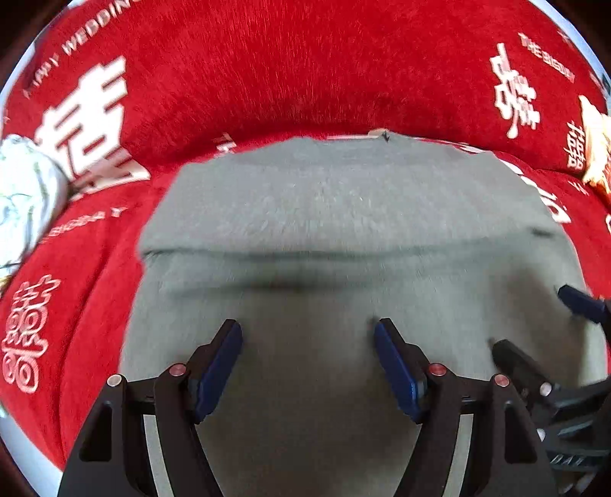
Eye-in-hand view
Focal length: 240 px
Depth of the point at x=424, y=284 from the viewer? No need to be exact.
approx. 12 cm
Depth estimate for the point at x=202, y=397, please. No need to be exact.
approx. 6 cm
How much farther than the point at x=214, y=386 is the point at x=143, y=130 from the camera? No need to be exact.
approx. 19 cm
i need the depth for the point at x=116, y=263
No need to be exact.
approx. 16 cm
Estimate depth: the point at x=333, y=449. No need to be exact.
approx. 8 cm
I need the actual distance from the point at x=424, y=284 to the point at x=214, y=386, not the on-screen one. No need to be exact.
approx. 12 cm
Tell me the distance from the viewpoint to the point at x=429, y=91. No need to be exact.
approx. 25 cm
